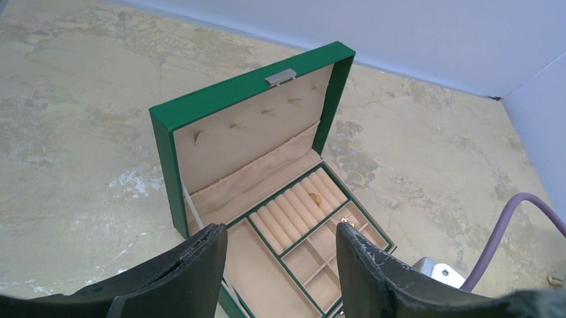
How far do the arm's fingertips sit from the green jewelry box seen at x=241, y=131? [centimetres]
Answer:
18.7 cm away.
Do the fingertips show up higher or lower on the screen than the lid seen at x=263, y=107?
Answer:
In the image, the fingertips appear lower than the lid seen at x=263, y=107.
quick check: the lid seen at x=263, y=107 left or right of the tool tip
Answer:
Left.
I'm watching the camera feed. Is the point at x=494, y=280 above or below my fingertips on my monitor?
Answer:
In the camera image, the point at x=494, y=280 is below the fingertips.
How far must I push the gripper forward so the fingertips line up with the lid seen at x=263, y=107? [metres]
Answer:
Approx. 0.185 m.
